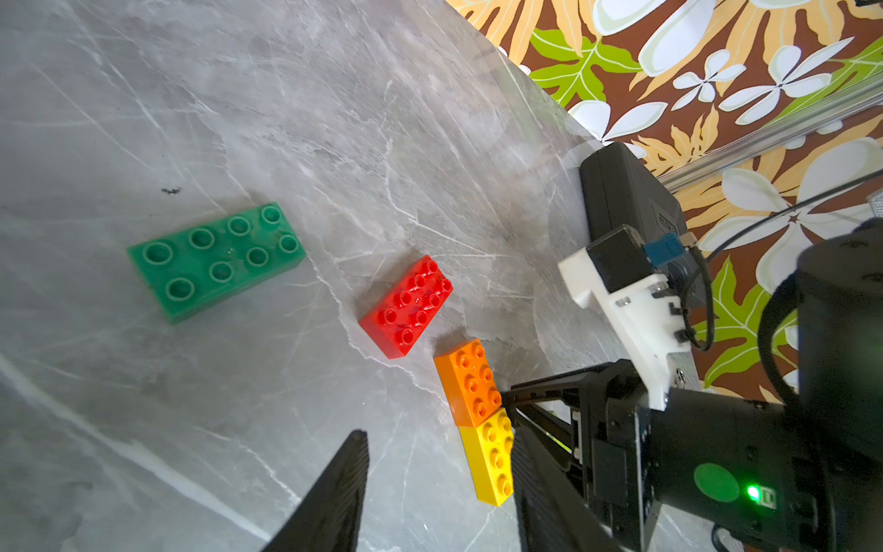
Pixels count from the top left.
Input: Which is nearer in depth, the lime green lego brick at (203, 263) or the yellow brick at (489, 439)?
Output: Depth-wise, of the lime green lego brick at (203, 263) and the yellow brick at (489, 439), the nearer is the lime green lego brick.
Input: Before I do anything, I need to know how wide the orange brick at (464, 370) is. Answer in centimetres.
Output: For the orange brick at (464, 370), the width is 3.5 cm.
Input: Estimate the distance between the camera and the orange brick at (464, 370). Answer in centimetres.
Output: The z-distance from the camera to the orange brick at (464, 370) is 21.4 cm.
